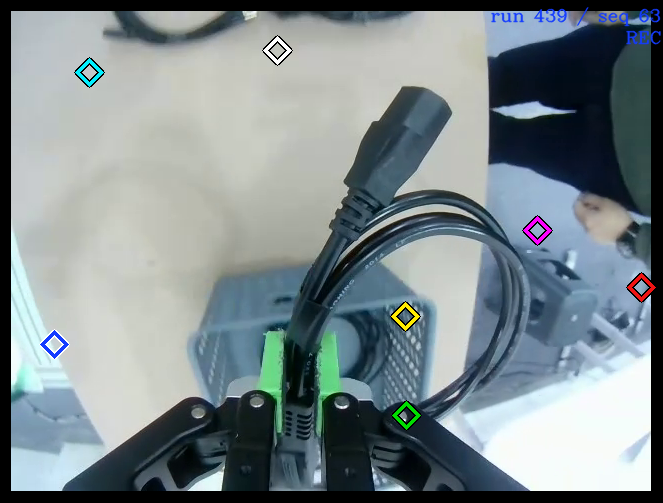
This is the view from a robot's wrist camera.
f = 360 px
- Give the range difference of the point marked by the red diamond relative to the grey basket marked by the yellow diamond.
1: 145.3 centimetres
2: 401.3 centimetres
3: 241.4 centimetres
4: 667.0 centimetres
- 1
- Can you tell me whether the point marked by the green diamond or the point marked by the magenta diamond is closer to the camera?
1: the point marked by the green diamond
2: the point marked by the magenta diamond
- 1
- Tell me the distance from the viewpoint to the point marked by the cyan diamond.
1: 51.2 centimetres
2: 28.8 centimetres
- 2
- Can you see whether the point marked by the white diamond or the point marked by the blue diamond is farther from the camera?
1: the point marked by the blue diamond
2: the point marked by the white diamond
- 1
